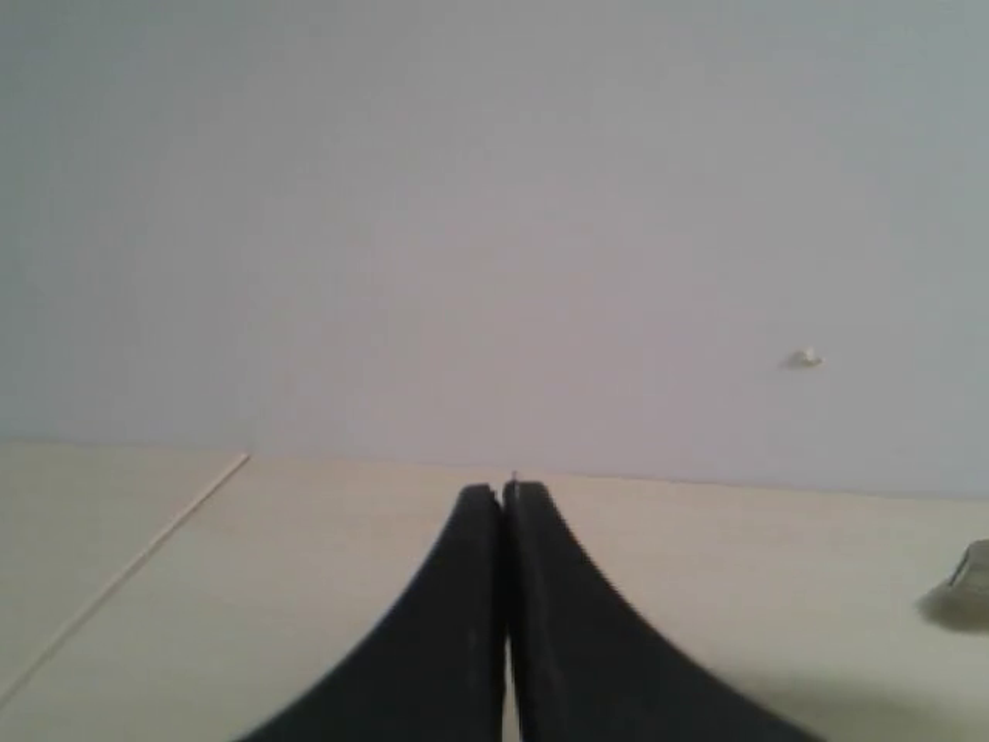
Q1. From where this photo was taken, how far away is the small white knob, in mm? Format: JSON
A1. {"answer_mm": 638}

